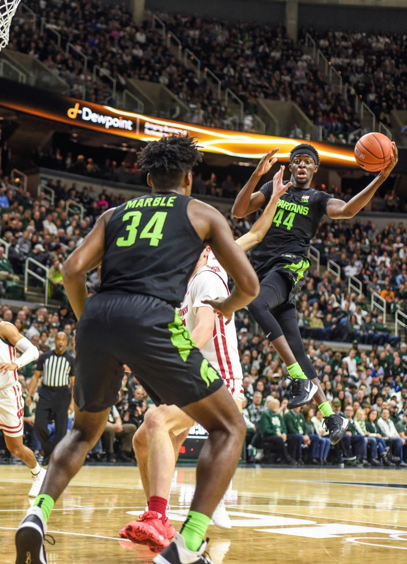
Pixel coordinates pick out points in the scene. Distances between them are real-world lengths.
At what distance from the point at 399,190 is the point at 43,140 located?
48.8 ft

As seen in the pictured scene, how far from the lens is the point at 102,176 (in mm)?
25469

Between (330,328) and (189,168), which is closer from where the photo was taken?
(189,168)

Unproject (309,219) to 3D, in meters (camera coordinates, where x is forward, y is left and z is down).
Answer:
(6.40, -0.94, -0.55)

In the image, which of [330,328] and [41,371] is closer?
[41,371]

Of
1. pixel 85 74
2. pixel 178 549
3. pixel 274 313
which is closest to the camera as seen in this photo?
pixel 178 549

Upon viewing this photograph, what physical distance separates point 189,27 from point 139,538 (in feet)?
94.6

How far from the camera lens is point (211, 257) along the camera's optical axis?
553 centimetres

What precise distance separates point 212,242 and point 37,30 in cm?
2268

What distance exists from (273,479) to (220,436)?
748 centimetres

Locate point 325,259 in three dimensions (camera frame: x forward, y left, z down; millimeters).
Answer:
(25062, -4226, -799)

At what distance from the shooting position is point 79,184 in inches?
990

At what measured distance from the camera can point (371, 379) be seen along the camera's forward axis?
712 inches

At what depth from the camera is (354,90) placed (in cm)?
3011

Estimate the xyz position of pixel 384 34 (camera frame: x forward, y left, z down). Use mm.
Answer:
(32781, -8233, -11241)

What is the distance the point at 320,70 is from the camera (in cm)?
3092

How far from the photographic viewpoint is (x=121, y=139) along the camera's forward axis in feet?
78.4

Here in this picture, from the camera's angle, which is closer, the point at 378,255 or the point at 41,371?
the point at 41,371

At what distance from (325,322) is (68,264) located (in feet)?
56.8

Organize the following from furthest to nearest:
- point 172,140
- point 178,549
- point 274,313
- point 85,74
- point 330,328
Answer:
point 85,74 > point 330,328 > point 274,313 > point 172,140 > point 178,549

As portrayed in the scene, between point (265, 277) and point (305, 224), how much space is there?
0.61 m

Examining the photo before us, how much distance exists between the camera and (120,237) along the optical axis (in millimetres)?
3418

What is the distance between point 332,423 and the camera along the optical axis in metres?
6.24
